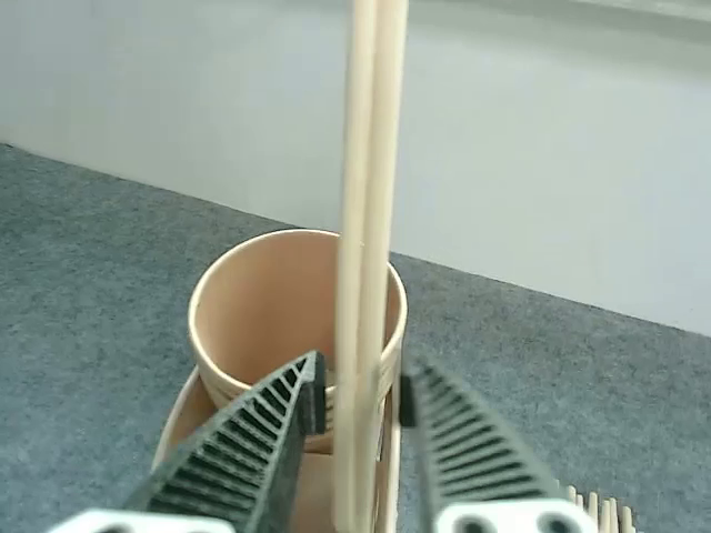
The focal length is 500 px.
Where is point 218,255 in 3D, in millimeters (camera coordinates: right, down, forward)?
(-139, -10, 468)

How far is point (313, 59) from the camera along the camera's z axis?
40.1 centimetres

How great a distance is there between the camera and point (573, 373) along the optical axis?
381 millimetres

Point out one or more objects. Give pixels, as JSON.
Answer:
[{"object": "paper cups", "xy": [268, 301]}, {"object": "chopsticks", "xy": [372, 167]}]

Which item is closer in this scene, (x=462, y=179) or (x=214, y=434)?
(x=214, y=434)

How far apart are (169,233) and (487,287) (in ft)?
1.010

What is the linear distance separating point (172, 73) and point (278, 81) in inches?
4.41

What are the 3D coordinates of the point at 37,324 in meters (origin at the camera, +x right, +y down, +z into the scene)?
(-0.258, 0.045, 0.393)

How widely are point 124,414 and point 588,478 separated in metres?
0.304

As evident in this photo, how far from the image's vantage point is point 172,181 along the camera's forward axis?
54.4 cm

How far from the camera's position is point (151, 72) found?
0.472 meters

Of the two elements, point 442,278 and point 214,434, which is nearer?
point 214,434

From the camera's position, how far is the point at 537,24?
1.066 feet

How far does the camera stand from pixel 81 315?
0.403 m

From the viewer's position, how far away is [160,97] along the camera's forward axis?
19.11 inches

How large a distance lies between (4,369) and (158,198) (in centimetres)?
23.3

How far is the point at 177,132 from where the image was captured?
502mm

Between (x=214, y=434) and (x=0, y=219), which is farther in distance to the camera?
(x=0, y=219)
